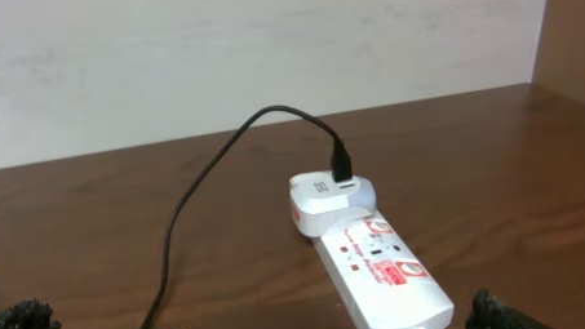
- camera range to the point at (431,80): 0.664 meters
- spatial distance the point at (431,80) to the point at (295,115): 0.216 meters
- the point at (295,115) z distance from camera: 0.630 meters
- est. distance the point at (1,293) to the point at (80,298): 0.082 meters
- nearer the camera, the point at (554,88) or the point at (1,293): the point at (1,293)
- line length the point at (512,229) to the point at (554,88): 0.380 meters
